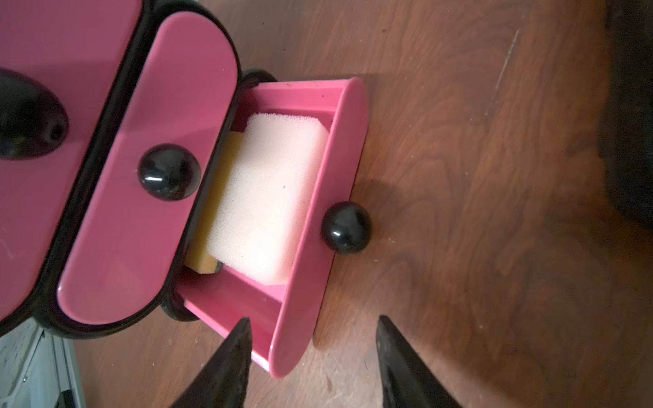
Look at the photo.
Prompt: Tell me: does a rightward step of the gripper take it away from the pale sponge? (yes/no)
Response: yes

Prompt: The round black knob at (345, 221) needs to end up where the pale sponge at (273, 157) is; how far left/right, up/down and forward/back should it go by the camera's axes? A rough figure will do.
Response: 2 in to the left, 2 in up, 1 in forward

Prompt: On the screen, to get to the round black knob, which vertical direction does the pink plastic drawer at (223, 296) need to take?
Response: up

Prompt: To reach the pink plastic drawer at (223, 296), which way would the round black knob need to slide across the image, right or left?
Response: left

